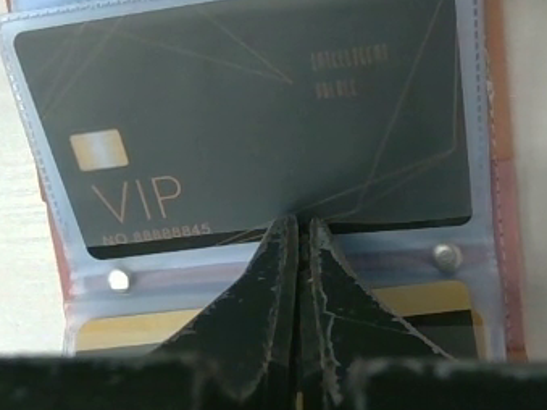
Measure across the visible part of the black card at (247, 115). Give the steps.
Actual size: about 8.5 cm
Edges: (46, 135), (462, 94)
Size in the image = sqrt((462 - 46)^2 + (135 - 94)^2) = 418 px
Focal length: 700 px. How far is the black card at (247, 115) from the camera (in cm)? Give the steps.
Depth = focal length * actual size / size in the image = 700 * 8.5 / 418 = 14.2 cm
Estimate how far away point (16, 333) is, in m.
0.170
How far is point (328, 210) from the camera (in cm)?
14.7
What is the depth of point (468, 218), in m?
0.144
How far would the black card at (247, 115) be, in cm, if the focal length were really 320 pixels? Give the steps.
Depth = focal length * actual size / size in the image = 320 * 8.5 / 418 = 6.5 cm
